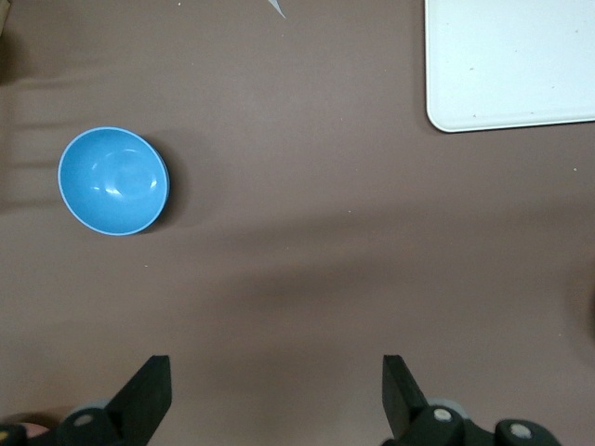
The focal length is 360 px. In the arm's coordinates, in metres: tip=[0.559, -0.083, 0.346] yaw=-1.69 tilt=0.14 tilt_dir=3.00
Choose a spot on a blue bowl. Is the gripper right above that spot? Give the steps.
Blue bowl: at (112, 176)
Going straight down, the gripper lands at: (293, 215)
Gap right in the image ~ -0.240 m
Gap up in the image ~ 0.062 m
Image right, in the arm's axes = (cos(yaw), sin(yaw)) = (cos(-1.69), sin(-1.69)) = (-0.119, -0.993)
Image up, in the arm's axes = (-sin(yaw), cos(yaw)) = (0.993, -0.119)
Move = gap right * image right + gap up * image up = -0.240 * (-0.119, -0.993) + 0.062 * (0.993, -0.119) = (0.090, 0.231) m
Goal = tip + move = (0.559, -0.083) + (0.090, 0.231) = (0.649, 0.148) m
Distance to move = sqrt(0.090**2 + 0.231**2) = 0.248 m
Lined up (within 0.02 m)? 0.248 >= 0.02, so no
